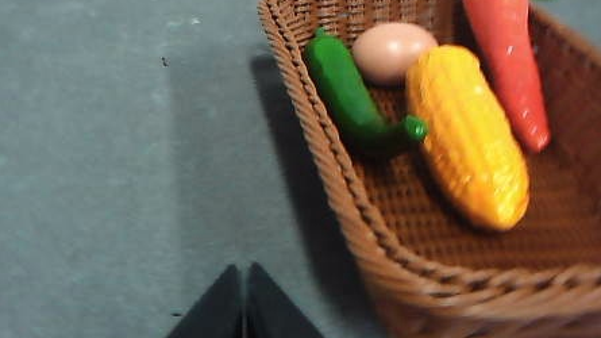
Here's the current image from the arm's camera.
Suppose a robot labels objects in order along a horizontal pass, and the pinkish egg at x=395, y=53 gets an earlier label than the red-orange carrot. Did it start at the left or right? Left
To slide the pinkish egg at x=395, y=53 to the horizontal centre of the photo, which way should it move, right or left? Left
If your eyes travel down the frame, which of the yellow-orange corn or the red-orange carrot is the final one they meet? The yellow-orange corn
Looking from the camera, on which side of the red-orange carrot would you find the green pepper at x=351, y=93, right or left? Left
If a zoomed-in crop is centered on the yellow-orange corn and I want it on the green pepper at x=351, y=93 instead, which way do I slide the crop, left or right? Left
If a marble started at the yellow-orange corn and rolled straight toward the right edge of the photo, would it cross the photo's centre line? No
